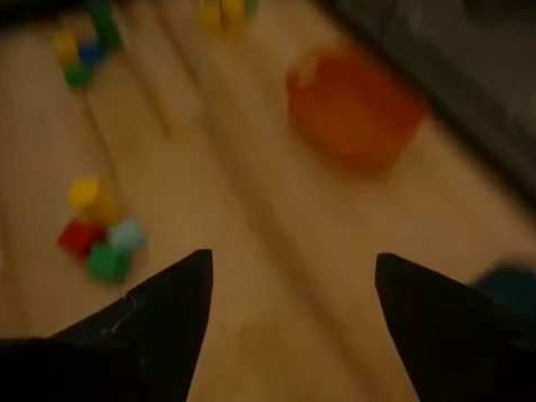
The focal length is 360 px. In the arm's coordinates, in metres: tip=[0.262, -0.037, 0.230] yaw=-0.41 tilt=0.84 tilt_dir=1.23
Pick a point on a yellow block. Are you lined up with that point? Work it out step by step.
Yellow block: at (94, 202)
Spot straight below the gripper: (296, 349)
Offset right in the image ≈ -0.189 m
Offset up in the image ≈ 0.126 m
Image right, in the arm's axes = (cos(yaw), sin(yaw)) = (cos(-0.41), sin(-0.41)) = (0.917, -0.399)
Image up, in the arm's axes = (-sin(yaw), cos(yaw)) = (0.399, 0.917)
Move = offset right · image right + offset up · image up = -0.189 · (0.917, -0.399) + 0.126 · (0.399, 0.917) = (-0.123, 0.191) m
New position = tip + move = (0.262, -0.037) + (-0.123, 0.191) = (0.139, 0.154) m
Length of the move = √((-0.123)² + 0.191²) = 0.227 m
Lined up (within 0.02 m)? 0.227 ≥ 0.02, so no
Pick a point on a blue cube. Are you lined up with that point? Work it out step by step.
Blue cube: at (125, 235)
Spot straight below the gripper: (296, 349)
Offset right in the image ≈ -0.171 m
Offset up in the image ≈ 0.108 m
Image right, in the arm's axes = (cos(yaw), sin(yaw)) = (cos(-0.41), sin(-0.41)) = (0.917, -0.399)
Image up, in the arm's axes = (-sin(yaw), cos(yaw)) = (0.399, 0.917)
Move = offset right · image right + offset up · image up = -0.171 · (0.917, -0.399) + 0.108 · (0.399, 0.917) = (-0.114, 0.167) m
New position = tip + move = (0.262, -0.037) + (-0.114, 0.167) = (0.148, 0.130) m
Length of the move = √((-0.114)² + 0.167²) = 0.202 m
Lined up (within 0.02 m)? 0.202 ≥ 0.02, so no
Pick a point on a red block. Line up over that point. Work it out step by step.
Red block: at (80, 235)
Spot straight below the gripper: (296, 349)
Offset right in the image ≈ -0.209 m
Offset up in the image ≈ 0.102 m
Image right, in the arm's axes = (cos(yaw), sin(yaw)) = (cos(-0.41), sin(-0.41)) = (0.917, -0.399)
Image up, in the arm's axes = (-sin(yaw), cos(yaw)) = (0.399, 0.917)
Move = offset right · image right + offset up · image up = -0.209 · (0.917, -0.399) + 0.102 · (0.399, 0.917) = (-0.151, 0.177) m
New position = tip + move = (0.262, -0.037) + (-0.151, 0.177) = (0.111, 0.140) m
Length of the move = √((-0.151)² + 0.177²) = 0.233 m
Lined up already (within 0.02 m)? 0.233 ≥ 0.02, so no
